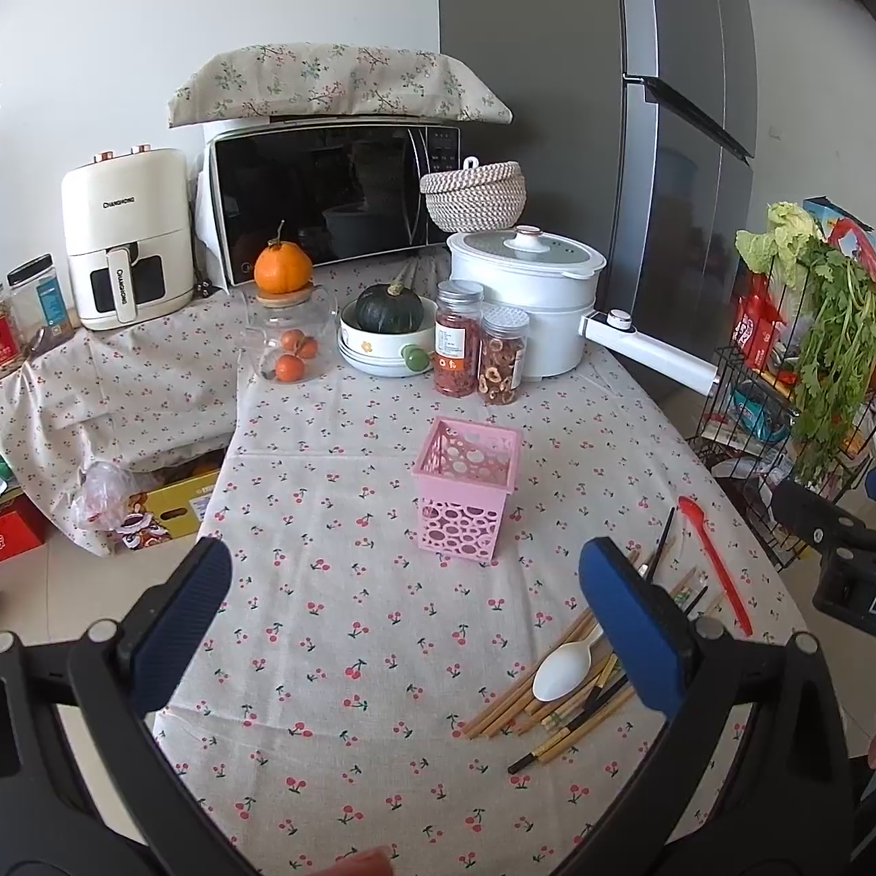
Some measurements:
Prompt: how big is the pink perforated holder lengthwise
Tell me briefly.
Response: 118 millimetres end to end.

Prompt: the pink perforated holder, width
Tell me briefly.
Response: Approximately 70 millimetres.

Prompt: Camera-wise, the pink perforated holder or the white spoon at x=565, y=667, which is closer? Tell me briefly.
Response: The white spoon is in front.

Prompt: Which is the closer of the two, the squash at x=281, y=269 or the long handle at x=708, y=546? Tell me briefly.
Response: the long handle

